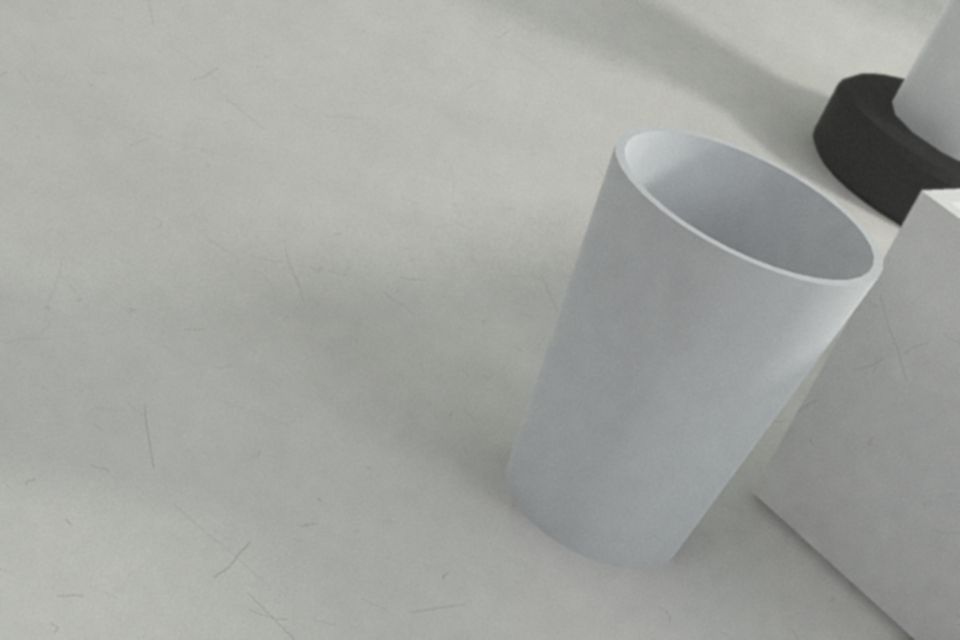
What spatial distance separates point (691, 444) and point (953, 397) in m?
0.095

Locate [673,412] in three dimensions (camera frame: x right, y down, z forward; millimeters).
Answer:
(55, 26, 551)

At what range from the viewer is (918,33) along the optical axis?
127.3 centimetres

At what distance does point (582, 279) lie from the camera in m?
0.561

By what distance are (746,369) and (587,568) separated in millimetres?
82

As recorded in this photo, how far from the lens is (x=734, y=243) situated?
603 mm

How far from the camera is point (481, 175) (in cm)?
79.5

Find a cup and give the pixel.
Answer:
(679, 340)

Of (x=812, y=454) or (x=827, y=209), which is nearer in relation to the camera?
(x=827, y=209)

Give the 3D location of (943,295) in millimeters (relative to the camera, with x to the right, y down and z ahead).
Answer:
(142, -8, 598)

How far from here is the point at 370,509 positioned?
0.560 metres

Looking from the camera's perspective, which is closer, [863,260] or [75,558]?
[75,558]

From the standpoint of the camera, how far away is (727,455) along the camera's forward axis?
56.7 centimetres

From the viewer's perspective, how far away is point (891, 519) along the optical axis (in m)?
0.616

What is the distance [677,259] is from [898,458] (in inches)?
5.10

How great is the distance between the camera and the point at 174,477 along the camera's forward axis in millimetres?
536

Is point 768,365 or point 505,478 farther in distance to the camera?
point 505,478

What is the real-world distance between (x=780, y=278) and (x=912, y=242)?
0.097 m
